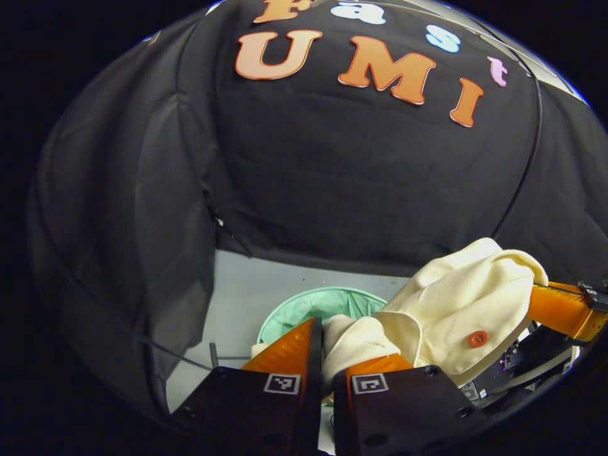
Query: Find a green hamper. Give the pixel, then the depth in inches. Not visible? Then just say "None".
Result: 318,304, 19 inches
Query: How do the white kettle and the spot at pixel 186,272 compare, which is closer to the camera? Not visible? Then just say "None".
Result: None
